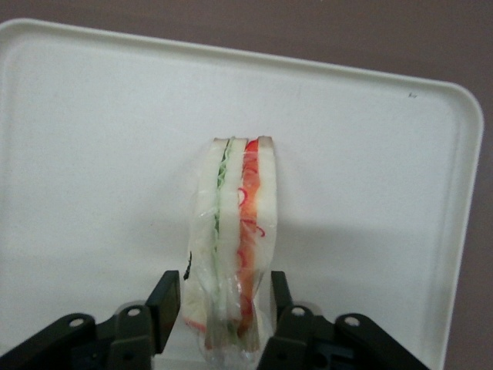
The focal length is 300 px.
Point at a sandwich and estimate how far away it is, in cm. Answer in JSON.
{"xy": [235, 231], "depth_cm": 16.1}
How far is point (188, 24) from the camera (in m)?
0.224
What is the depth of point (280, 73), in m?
0.229
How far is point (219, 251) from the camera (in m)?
0.161
